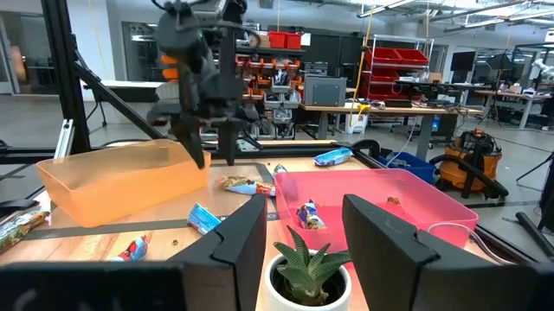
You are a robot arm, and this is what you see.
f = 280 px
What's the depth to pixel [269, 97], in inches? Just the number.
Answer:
93.4
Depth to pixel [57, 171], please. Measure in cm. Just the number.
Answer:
50.0
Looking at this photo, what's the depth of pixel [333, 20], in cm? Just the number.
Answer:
477.9
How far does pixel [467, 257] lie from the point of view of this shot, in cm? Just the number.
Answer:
6.0
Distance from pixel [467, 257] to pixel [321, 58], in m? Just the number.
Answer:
4.893
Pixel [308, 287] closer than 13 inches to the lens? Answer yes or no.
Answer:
Yes.
